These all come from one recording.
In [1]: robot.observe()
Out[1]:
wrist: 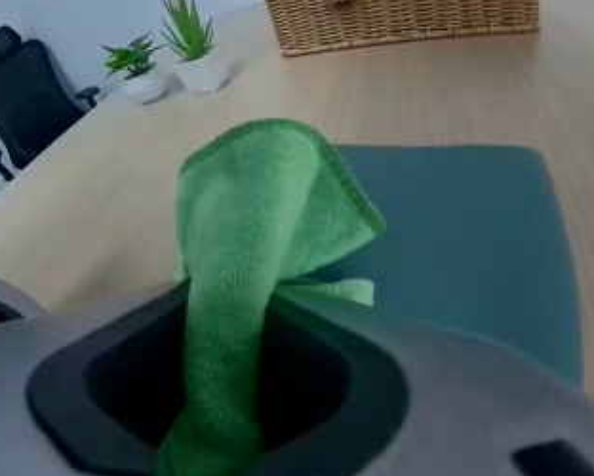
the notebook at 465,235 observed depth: 13 cm
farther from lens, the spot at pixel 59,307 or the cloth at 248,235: The spot at pixel 59,307
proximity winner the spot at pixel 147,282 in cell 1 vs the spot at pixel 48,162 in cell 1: The spot at pixel 147,282 in cell 1
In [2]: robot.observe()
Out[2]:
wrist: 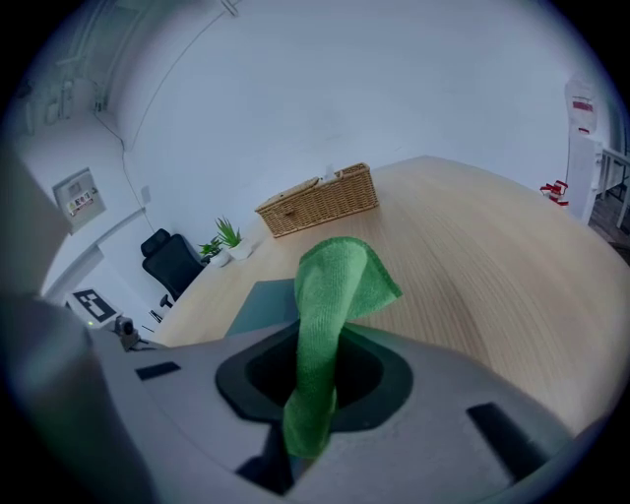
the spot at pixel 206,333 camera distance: 21 cm
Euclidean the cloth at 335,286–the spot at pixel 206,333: 28 cm
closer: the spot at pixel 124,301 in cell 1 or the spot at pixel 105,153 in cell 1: The spot at pixel 124,301 in cell 1
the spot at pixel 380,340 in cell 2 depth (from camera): 7 cm
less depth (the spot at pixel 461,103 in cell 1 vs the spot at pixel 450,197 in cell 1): The spot at pixel 450,197 in cell 1
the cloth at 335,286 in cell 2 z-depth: 9 cm
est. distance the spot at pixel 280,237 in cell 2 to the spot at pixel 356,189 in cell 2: 24 cm
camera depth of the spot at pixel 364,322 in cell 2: 14 cm
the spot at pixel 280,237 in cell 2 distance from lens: 41 cm
